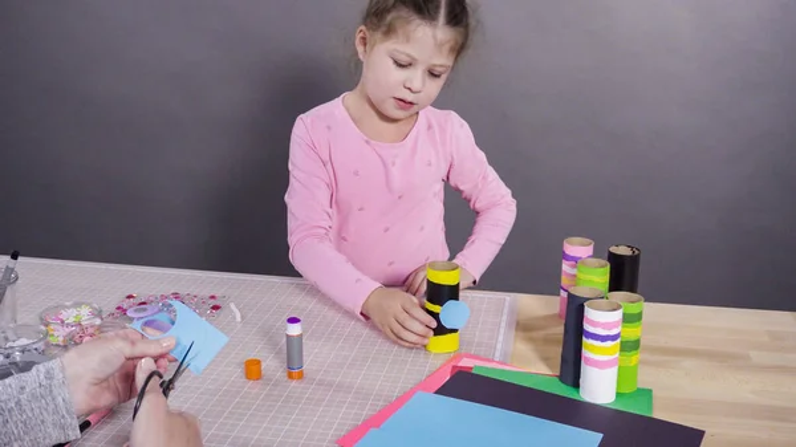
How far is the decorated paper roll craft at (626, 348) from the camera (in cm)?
116.5
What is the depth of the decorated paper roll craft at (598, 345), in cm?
112.4
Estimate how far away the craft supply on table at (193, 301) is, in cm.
144.7
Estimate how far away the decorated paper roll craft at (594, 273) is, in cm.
128.3
